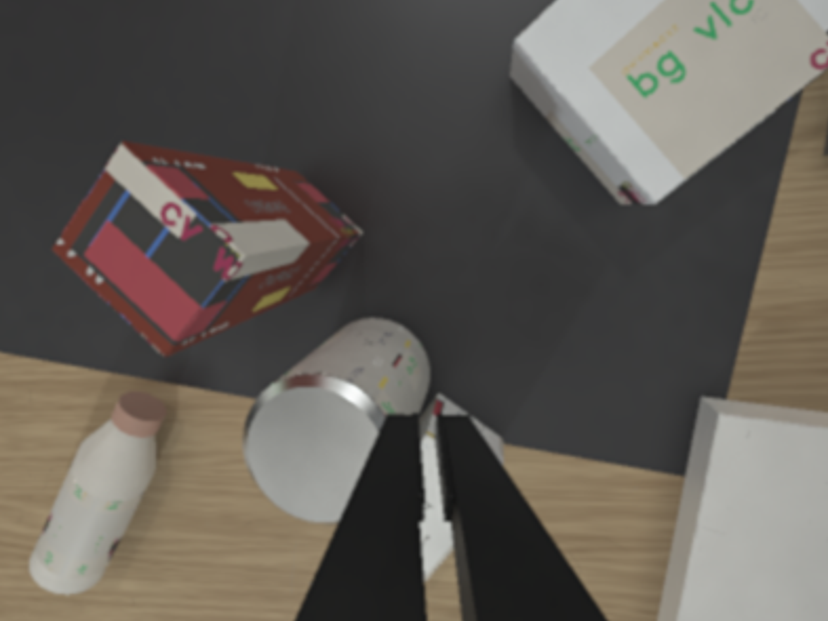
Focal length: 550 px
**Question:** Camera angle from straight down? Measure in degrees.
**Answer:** roughly 13°

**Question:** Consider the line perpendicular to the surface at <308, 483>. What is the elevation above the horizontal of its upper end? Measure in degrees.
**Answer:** roughly 90°

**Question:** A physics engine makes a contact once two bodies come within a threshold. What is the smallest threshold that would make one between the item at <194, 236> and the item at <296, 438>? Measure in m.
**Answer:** roughly 0.029 metres

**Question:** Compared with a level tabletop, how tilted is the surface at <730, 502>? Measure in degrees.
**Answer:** roughly 0°

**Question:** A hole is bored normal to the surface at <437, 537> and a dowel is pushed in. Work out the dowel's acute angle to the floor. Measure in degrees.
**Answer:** roughly 90°

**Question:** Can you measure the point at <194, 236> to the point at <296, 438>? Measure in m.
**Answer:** roughly 0.092 metres

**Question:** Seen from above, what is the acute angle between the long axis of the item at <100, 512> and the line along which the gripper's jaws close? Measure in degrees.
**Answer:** roughly 61°

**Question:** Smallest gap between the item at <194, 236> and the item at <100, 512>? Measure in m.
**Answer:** roughly 0.125 metres

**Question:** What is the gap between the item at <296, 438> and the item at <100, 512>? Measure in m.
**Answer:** roughly 0.105 metres

